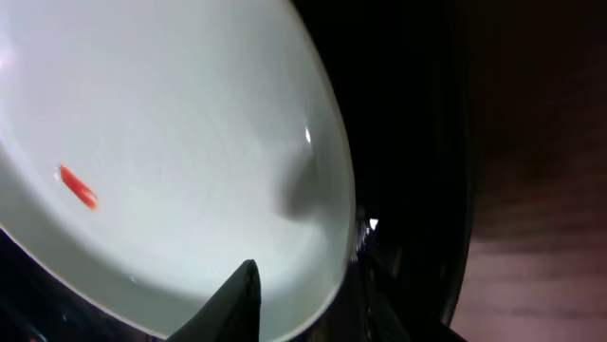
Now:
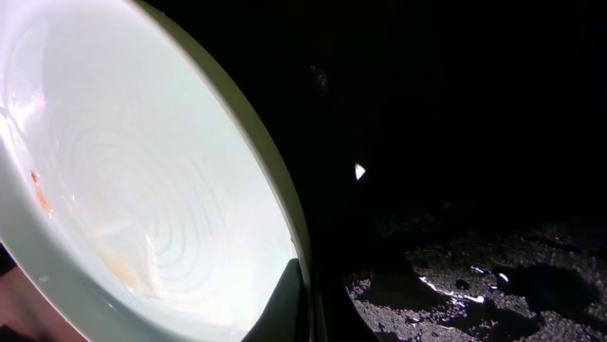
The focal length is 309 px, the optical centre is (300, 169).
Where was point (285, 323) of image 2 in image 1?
on the gripper
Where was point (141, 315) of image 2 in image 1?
out of view
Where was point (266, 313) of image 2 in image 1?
on the gripper
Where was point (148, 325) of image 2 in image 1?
out of view
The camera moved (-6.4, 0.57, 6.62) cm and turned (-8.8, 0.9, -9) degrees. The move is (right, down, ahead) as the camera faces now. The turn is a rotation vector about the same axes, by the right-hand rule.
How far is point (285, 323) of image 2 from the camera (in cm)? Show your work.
Match in image 1: it moves with the camera, so can't triangulate
Depth ≈ 5.9 cm
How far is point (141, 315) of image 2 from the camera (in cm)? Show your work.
Match in image 1: out of view, so can't triangulate
Depth ≈ 17.6 cm
